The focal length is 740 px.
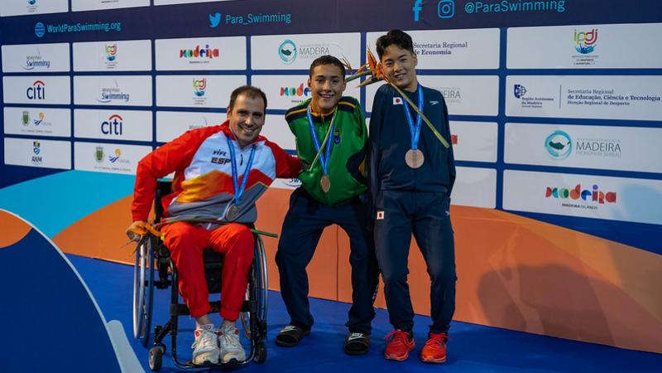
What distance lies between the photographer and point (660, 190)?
12.3 feet

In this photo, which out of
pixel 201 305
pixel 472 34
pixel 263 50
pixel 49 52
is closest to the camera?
pixel 201 305

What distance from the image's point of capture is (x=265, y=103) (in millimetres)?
3707

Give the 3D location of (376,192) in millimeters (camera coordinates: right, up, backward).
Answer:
(223, -31, -3686)

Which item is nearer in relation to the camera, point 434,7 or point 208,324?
point 208,324

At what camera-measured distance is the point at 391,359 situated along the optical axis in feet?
12.0

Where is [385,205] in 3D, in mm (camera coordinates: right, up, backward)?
(265, -95, -3637)

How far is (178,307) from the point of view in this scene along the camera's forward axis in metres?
3.38

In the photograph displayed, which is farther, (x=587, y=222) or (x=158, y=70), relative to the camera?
(x=158, y=70)

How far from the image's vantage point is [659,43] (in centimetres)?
366

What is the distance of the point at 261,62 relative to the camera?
4.91m

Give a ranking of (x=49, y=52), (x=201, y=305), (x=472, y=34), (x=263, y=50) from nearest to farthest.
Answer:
(x=201, y=305) < (x=472, y=34) < (x=263, y=50) < (x=49, y=52)

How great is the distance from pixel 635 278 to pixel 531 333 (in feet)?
2.13

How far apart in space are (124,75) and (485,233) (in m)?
2.97

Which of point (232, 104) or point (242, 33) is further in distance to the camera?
point (242, 33)

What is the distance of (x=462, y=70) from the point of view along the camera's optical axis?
419cm

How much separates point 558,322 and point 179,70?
3053 millimetres

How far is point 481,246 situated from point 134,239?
75.9 inches

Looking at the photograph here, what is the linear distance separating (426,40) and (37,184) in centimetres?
354

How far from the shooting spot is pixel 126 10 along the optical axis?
5520 mm

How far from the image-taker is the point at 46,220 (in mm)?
6031

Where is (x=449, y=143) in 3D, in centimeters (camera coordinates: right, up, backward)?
(58, 21, -365)

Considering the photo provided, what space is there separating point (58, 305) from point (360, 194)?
218 cm
